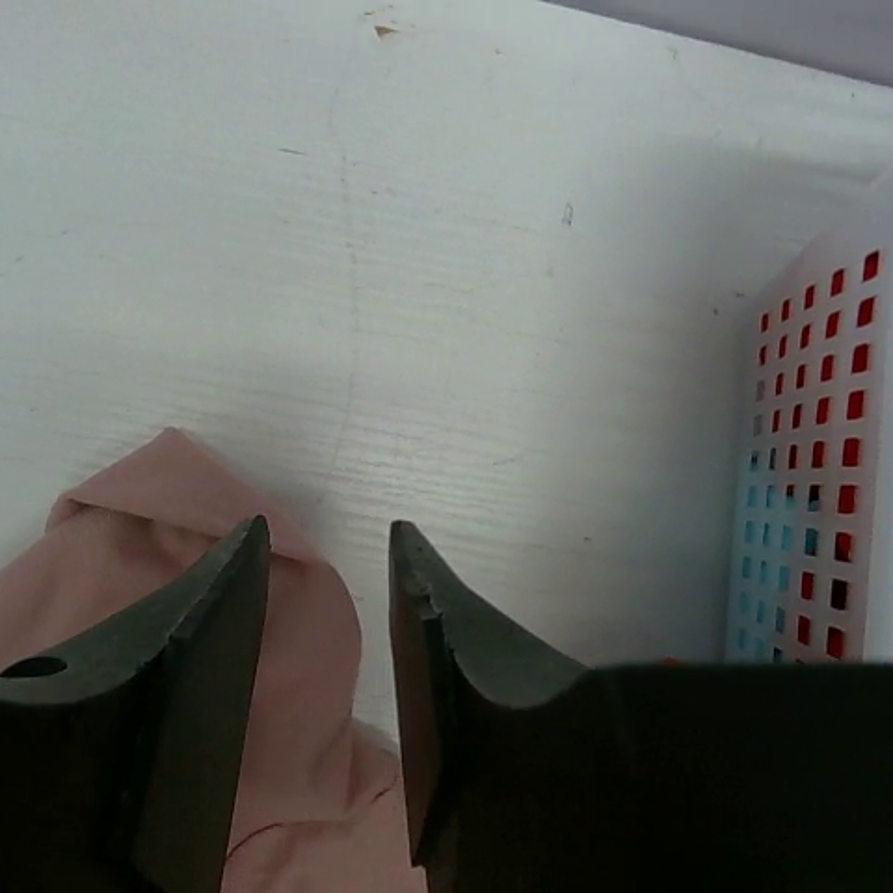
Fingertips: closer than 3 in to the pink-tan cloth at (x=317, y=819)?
no
